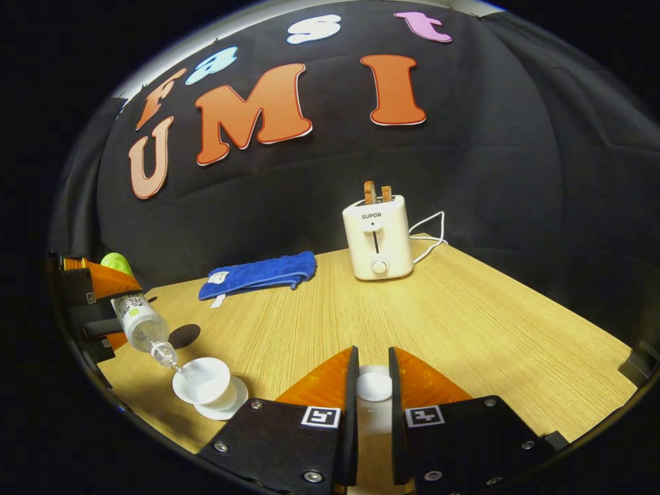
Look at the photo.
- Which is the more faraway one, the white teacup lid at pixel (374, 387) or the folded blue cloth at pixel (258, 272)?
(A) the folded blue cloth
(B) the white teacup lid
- A
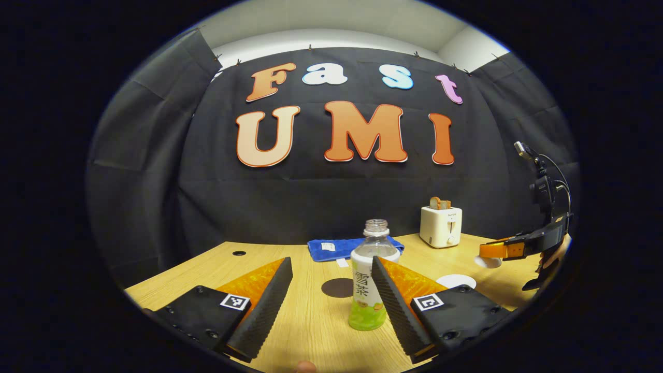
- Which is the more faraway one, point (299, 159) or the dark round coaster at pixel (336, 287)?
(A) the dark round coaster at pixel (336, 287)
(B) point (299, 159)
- B
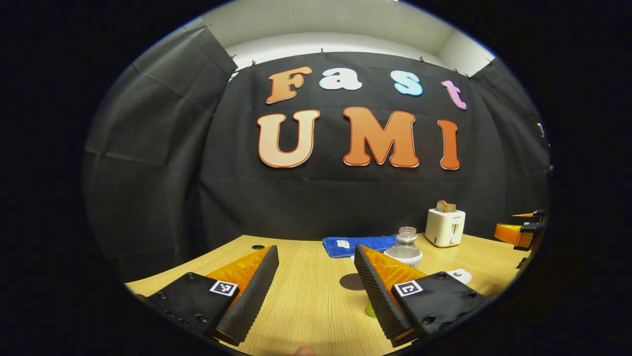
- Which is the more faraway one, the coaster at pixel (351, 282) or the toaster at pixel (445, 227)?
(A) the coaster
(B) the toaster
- B
